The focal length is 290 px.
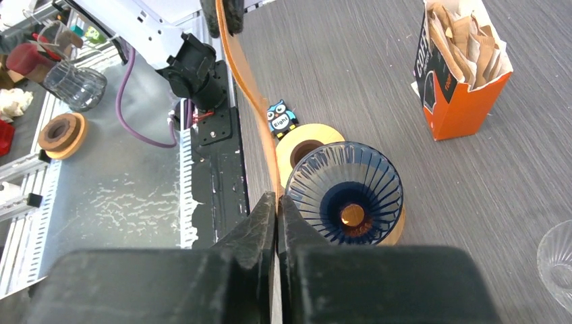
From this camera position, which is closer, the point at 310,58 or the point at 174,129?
the point at 310,58

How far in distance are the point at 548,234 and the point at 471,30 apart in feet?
0.792

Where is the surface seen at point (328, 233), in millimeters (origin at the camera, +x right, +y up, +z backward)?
(43, -63, -273)

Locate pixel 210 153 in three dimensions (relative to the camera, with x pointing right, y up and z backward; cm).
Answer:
(-13.5, 2.3, -55.0)

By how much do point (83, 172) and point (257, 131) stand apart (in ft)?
1.400

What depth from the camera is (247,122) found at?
0.553 metres

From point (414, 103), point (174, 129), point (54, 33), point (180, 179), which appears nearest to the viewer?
point (414, 103)

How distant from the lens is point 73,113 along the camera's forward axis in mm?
702

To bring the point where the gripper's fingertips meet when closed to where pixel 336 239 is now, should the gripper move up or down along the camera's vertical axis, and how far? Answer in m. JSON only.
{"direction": "down", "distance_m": 0.050}

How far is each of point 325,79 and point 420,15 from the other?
0.201m

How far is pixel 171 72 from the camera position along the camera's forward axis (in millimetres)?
467

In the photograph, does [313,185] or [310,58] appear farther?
[310,58]

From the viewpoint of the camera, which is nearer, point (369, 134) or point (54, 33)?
point (369, 134)

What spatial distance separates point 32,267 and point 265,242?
2.417 feet

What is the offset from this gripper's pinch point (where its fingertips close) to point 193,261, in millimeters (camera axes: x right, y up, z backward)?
(-7, 7, 116)

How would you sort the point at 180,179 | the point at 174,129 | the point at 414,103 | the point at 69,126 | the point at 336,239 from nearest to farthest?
the point at 336,239, the point at 414,103, the point at 180,179, the point at 174,129, the point at 69,126

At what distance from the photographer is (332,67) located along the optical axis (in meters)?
0.536

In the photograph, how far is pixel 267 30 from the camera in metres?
0.635

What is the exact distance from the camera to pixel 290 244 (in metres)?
0.082

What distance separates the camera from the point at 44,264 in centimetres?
58.2

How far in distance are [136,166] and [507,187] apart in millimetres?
636

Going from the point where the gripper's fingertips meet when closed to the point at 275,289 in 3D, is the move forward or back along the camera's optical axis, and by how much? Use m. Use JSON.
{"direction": "back", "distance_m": 0.036}

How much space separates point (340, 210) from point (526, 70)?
361 millimetres

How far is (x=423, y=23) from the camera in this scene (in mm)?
378

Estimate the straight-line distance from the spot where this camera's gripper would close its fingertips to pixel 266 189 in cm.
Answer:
33.5

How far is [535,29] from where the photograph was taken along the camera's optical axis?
1.424ft

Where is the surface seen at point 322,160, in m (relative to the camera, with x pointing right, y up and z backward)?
(0.036, 0.004, -0.263)
